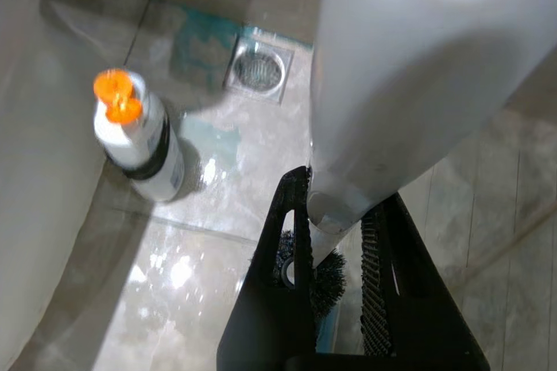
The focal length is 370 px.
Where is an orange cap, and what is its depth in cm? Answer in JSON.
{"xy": [113, 84], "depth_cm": 31.6}
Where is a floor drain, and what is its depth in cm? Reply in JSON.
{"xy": [256, 67], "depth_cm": 62.8}
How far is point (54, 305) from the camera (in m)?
0.501
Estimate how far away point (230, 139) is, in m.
0.595
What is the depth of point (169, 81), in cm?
61.6
